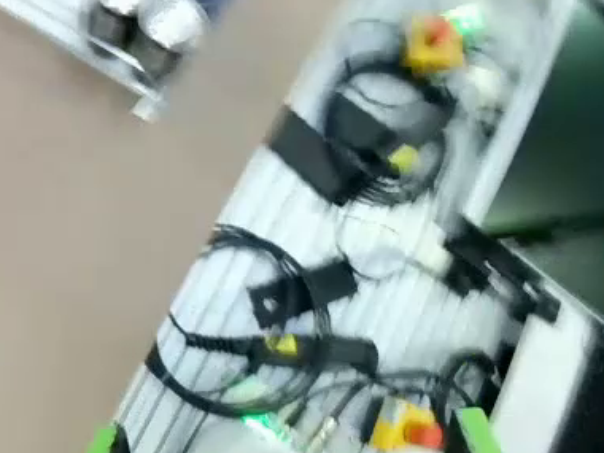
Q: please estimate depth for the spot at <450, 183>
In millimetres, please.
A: 886 mm
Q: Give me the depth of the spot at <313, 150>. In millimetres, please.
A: 791 mm
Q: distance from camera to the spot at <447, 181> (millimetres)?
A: 883 mm
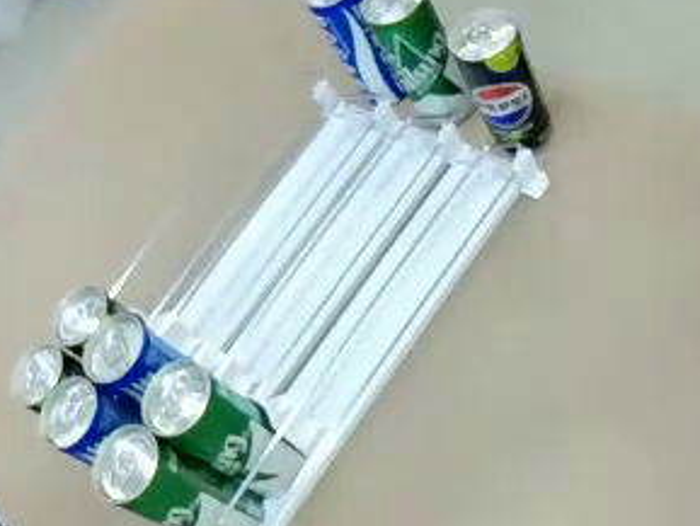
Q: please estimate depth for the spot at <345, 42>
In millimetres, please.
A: 733 mm
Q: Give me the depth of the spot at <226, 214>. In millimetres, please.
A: 810 mm
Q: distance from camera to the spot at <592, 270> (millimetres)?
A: 617 mm
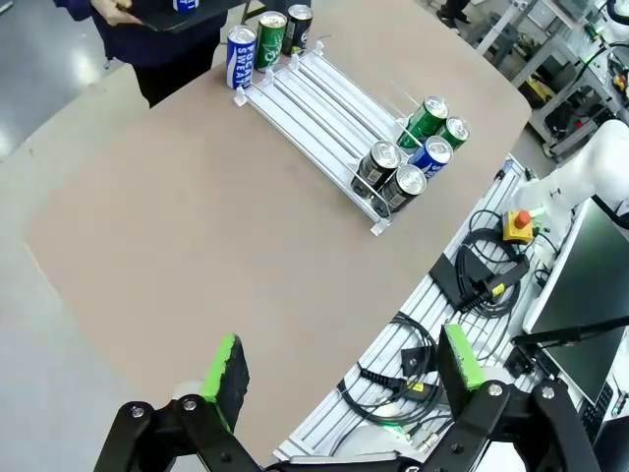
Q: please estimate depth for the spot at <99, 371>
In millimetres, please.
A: 1191 mm
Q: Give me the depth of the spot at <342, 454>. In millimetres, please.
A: 608 mm
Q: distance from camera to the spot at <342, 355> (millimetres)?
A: 561 mm
